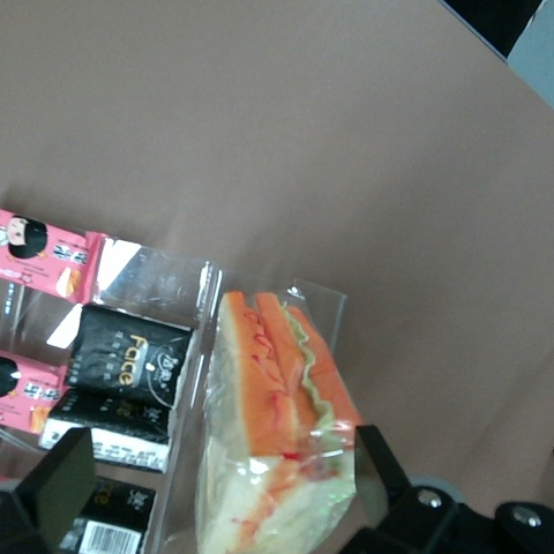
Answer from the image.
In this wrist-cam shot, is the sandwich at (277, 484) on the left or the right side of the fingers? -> Right
